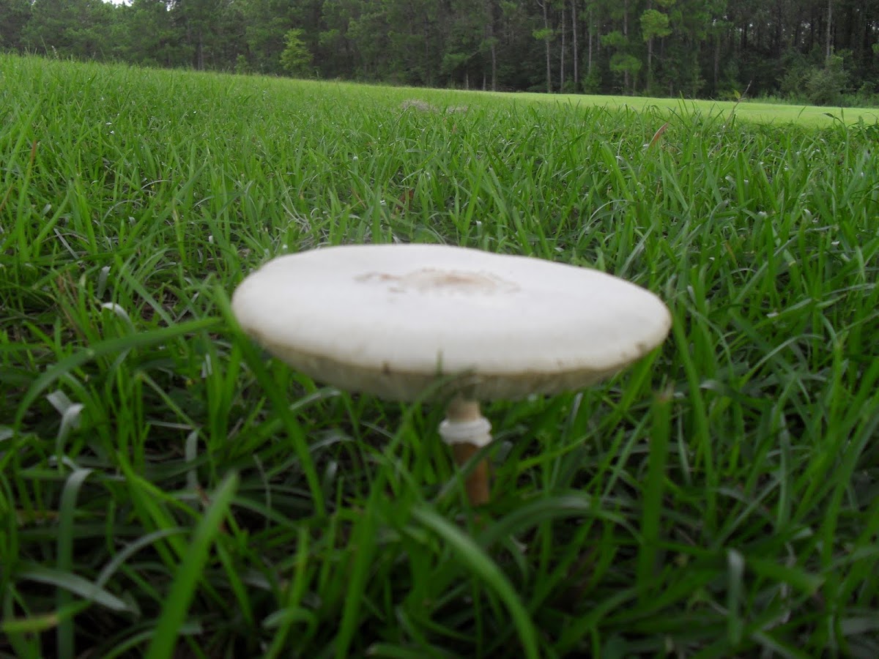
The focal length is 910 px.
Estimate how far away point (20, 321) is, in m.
0.380
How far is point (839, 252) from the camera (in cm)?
39.0
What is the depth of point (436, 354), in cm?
34.7
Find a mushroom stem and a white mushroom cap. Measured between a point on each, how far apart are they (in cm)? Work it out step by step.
Mushroom stem: at (469, 444), depth ≈ 35.7 cm
White mushroom cap: at (447, 321), depth ≈ 34.9 cm
Offset across the image ≈ 4.9 cm
Depth offset = 35.7 - 34.9 = 0.8 cm
Straight-line distance = sqrt(offset across the image^2 + depth offset^2) = sqrt(4.9^2 + 0.8^2) = 5.0 cm
